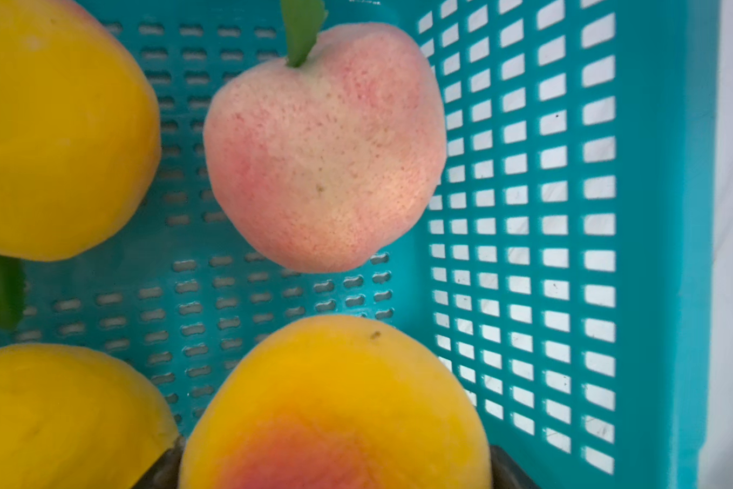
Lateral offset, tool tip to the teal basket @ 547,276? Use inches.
Right by 3 inches.

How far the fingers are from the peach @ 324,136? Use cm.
8 centimeters.

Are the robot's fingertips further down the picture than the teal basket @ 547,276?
Yes.

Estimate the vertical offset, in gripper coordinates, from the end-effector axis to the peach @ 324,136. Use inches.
Up by 3 inches.

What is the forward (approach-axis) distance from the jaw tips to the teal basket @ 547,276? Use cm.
5 centimeters.

